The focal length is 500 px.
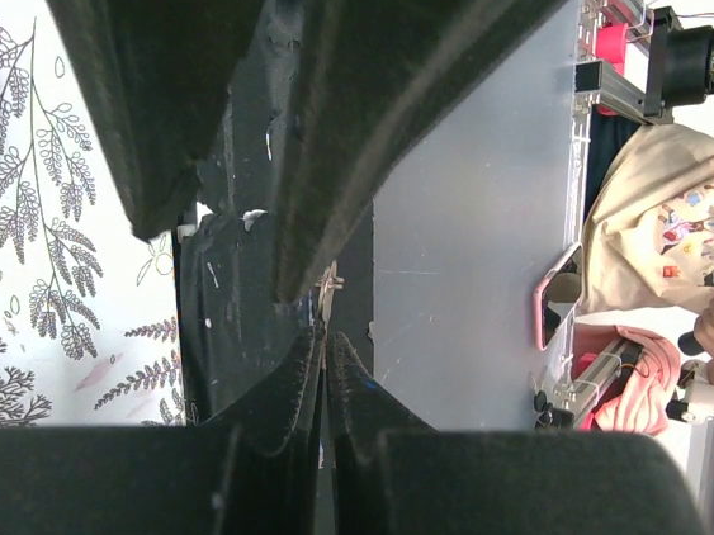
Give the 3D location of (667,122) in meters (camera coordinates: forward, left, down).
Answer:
(0.847, -0.511, -0.239)

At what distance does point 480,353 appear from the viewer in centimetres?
44.1

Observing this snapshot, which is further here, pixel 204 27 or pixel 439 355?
pixel 439 355

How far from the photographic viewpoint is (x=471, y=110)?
383 millimetres

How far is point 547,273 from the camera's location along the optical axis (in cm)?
56.2

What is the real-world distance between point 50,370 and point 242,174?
0.111 meters

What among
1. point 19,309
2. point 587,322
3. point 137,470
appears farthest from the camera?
point 587,322

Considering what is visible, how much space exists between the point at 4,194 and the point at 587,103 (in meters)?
0.619

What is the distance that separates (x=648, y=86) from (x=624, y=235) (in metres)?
0.235

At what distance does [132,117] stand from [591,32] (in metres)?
0.676

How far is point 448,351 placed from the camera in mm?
393

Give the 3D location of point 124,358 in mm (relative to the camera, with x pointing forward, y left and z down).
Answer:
(181, 88, 34)

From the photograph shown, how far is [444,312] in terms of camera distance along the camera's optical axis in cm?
38.0

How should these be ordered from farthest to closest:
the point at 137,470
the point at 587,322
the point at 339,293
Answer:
the point at 587,322, the point at 339,293, the point at 137,470

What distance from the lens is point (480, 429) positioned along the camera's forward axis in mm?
473

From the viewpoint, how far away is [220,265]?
216 millimetres

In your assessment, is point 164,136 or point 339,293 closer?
point 164,136

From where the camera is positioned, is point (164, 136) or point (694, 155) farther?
point (694, 155)

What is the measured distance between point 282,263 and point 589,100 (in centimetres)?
61.3

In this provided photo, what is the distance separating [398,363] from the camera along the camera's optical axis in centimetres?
33.6

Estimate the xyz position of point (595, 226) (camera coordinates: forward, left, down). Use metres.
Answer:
(0.881, -0.411, -0.071)

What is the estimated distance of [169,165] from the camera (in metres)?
0.080

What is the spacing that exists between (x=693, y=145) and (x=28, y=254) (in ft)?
3.146
